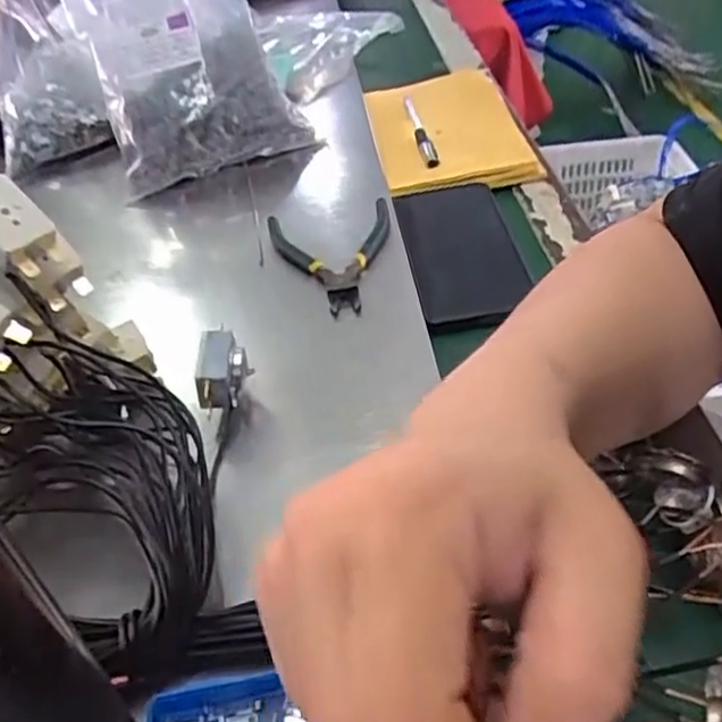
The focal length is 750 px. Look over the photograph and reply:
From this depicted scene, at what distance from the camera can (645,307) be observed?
33.6 cm

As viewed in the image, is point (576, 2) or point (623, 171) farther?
point (576, 2)

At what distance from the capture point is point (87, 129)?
706mm

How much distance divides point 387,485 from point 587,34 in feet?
8.362

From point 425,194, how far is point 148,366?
0.288 m

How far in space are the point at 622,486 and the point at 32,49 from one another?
2.214 ft

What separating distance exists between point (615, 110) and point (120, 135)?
1977mm

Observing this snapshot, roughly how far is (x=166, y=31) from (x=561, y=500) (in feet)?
1.937

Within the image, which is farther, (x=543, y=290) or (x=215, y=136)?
(x=215, y=136)

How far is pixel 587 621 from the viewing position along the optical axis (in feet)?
0.501

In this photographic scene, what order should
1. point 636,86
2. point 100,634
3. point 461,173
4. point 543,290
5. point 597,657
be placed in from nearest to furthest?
point 597,657 < point 100,634 < point 543,290 < point 461,173 < point 636,86

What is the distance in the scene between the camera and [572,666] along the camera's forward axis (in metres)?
0.148

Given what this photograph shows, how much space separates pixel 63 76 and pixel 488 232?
40.6 cm

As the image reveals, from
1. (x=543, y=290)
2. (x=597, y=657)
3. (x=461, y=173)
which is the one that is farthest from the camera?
(x=461, y=173)

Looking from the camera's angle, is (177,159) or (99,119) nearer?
(177,159)

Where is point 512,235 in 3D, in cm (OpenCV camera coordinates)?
(13.1, -10.9, 65.4)

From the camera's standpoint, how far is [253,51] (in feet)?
2.177

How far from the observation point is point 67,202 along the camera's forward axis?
71.1 centimetres

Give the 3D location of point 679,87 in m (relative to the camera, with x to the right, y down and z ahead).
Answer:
(1.044, -0.895, 2.475)

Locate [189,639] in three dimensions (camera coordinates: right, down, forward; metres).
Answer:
(-0.070, 0.114, 0.308)

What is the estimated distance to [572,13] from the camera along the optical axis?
7.977ft

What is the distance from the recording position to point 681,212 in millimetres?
363

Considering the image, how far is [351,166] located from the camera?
76.5cm
